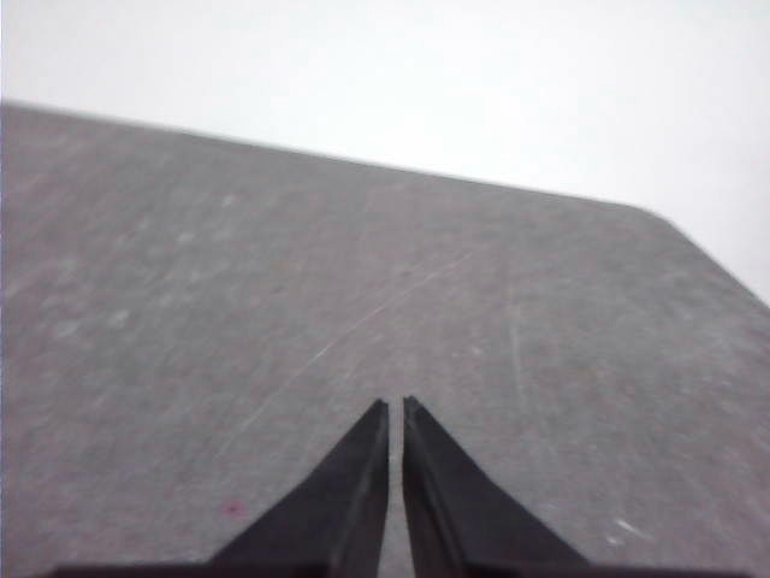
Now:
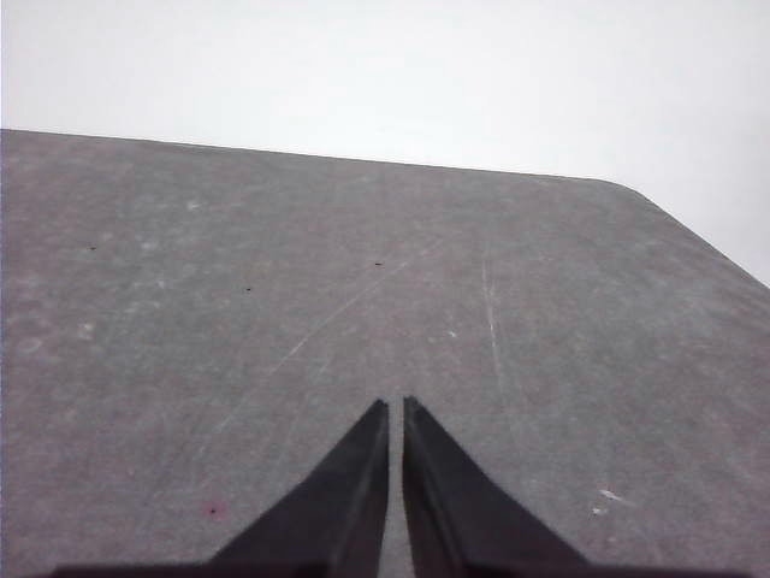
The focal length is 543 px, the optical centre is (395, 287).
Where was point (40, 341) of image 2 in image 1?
[74, 326]
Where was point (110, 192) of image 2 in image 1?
[148, 181]
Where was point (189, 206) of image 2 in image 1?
[225, 201]
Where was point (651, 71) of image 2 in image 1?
[692, 100]
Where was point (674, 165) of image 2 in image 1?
[708, 196]
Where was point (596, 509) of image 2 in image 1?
[611, 540]
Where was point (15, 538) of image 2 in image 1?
[40, 520]
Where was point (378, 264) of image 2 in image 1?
[406, 274]
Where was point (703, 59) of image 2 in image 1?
[746, 92]
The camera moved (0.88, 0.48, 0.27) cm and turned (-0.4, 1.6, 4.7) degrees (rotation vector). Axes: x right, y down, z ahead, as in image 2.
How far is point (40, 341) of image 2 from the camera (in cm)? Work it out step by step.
Match in image 1: (74, 326)
Lens distortion: small
With the camera's turn undone = (74, 326) rotated by (0.4, -1.6, -4.7) degrees = (58, 350)
Parallax in x = 58 - 40 = 18 px
Pixels from centre = 58 - 395 = -337 px
Depth = (focal length * move right - pixels from centre * move ahead) / parallax = (543 * 0.88 - (-337) * 0.27) / 18 = (477.84 - (-90.99)) / 18 = 568.83 / 18 = 31.6 cm
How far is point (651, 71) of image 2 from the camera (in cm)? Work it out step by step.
Match in image 1: (692, 100)
Lens distortion: small
With the camera's turn undone = (692, 100) rotated by (0.4, -1.6, -4.7) degrees = (657, 76)
Parallax in x = 657 - 651 = 6 px, too small to triangulate
Estimated depth ~ 67.1 cm
